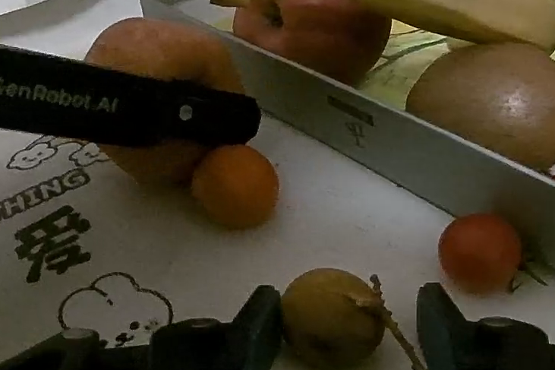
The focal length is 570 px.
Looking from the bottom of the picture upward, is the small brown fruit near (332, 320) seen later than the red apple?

No

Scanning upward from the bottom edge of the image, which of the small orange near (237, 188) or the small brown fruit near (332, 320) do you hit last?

The small orange

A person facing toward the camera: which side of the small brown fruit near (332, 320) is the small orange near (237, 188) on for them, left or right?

Right

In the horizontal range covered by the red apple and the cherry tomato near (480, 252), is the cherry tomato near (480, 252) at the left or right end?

Right

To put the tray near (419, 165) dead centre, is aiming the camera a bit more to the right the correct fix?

Yes

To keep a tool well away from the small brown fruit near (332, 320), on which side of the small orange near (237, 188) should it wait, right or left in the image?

Left

